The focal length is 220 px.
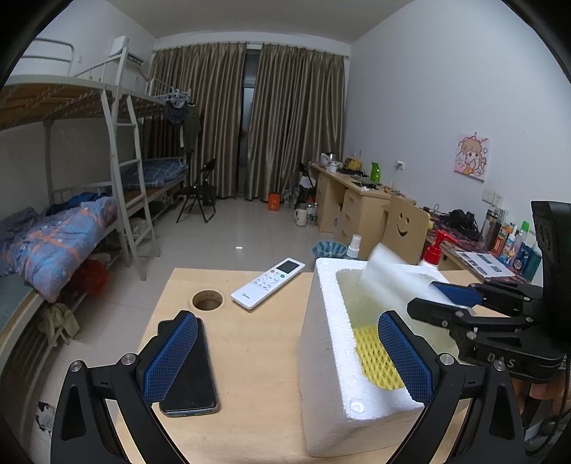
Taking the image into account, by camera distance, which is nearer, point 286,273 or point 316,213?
point 286,273

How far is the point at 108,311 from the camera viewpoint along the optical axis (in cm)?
107.0

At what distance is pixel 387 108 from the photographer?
193.3cm

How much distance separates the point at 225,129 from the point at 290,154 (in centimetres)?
111.1

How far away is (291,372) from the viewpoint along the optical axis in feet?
0.888

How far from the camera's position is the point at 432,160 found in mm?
1404

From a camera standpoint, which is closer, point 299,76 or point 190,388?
point 190,388

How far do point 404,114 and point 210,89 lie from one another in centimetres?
276.1

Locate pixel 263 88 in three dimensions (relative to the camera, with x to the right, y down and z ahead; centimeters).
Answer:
(-37.2, -245.6, 271.7)

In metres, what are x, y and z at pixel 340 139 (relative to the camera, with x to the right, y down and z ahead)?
(0.870, -1.773, 3.180)

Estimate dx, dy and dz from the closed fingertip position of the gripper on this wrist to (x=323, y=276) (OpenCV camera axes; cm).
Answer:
(3.5, -0.8, 7.8)

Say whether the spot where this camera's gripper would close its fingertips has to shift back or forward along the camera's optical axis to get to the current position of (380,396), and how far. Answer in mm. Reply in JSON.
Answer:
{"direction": "back", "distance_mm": 33}

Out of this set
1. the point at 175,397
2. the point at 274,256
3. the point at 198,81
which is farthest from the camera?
the point at 198,81

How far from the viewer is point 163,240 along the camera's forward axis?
2.040 metres

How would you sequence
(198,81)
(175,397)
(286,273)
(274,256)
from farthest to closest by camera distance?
1. (198,81)
2. (274,256)
3. (286,273)
4. (175,397)

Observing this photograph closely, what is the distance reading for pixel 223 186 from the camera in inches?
132.62

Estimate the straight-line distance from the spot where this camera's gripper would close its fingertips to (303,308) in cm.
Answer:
27.4

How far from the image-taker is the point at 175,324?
0.089 meters

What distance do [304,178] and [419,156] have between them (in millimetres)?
1635

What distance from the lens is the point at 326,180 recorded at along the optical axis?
96.19 inches

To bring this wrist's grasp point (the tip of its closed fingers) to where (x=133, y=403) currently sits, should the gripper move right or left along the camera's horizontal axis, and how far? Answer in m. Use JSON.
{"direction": "left", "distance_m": 0.047}

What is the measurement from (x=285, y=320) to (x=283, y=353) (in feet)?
0.229

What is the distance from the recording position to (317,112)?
300.8cm

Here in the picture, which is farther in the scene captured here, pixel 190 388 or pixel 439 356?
pixel 190 388

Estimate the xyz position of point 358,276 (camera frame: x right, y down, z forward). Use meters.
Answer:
(0.078, 0.031, 0.233)

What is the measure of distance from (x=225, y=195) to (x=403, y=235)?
302.2 centimetres

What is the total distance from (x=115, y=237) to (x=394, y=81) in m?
3.297
